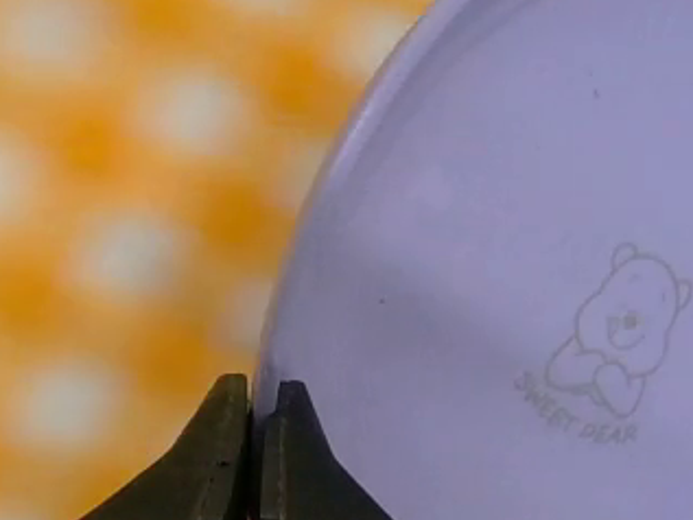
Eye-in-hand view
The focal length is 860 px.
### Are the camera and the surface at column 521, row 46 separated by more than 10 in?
nope

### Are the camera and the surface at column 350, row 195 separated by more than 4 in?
yep

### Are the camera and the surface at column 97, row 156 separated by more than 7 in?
yep

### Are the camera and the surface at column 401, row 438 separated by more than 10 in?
nope

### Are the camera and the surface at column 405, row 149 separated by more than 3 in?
yep

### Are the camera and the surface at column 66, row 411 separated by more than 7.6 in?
yep

